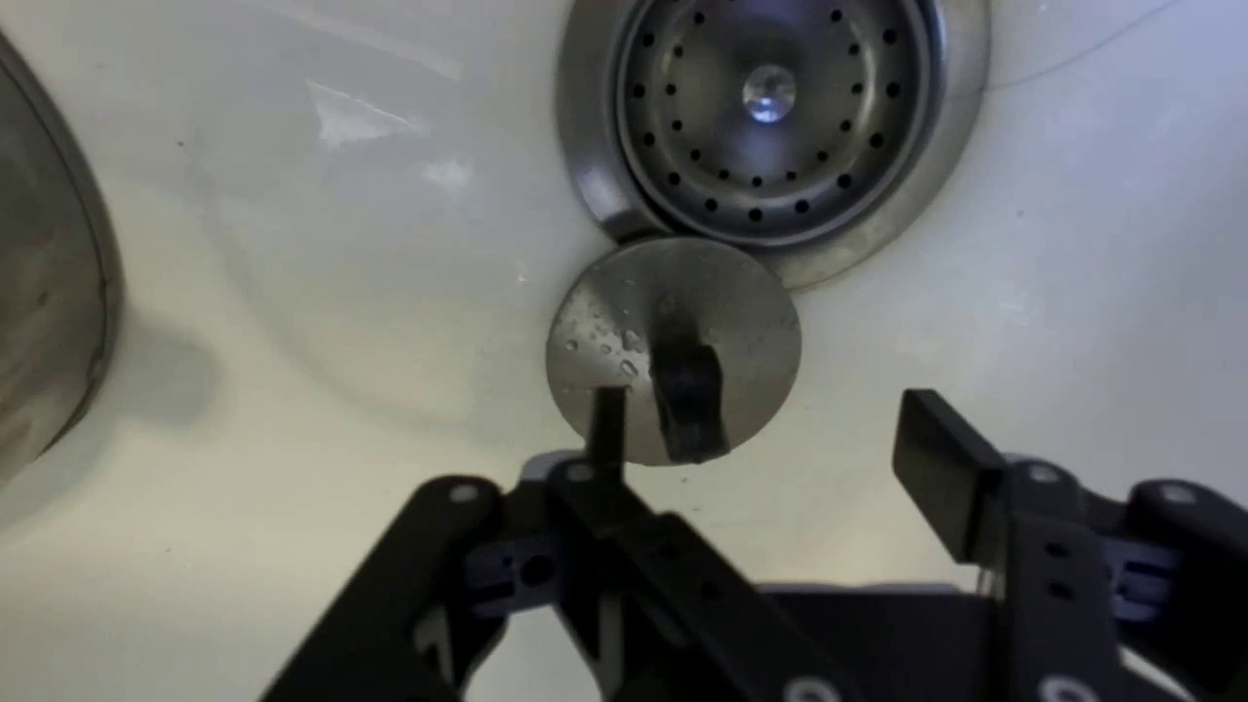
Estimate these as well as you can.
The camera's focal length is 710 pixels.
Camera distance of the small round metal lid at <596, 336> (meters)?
roughly 0.202m
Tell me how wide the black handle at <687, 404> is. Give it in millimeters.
roughly 17mm
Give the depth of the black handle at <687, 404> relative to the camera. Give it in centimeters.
roughly 18.1cm
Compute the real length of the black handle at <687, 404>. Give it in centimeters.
roughly 3.2cm
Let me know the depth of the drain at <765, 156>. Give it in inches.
roughly 7.6in
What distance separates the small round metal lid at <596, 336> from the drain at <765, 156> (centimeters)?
roughly 6.8cm
